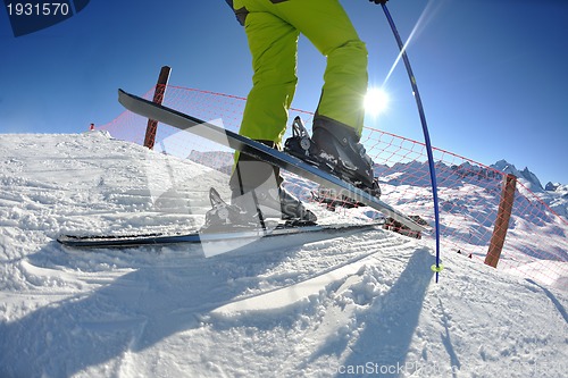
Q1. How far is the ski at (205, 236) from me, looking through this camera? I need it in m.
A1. Roughly 1.513 m.

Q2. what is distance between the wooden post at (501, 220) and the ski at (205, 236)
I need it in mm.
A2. I get 3939 mm.

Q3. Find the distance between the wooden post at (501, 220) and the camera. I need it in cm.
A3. Around 426.8 cm.

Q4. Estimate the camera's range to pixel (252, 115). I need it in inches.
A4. Its depth is about 68.5 in.

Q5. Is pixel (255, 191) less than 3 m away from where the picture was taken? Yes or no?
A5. Yes

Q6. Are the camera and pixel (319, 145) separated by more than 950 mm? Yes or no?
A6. Yes

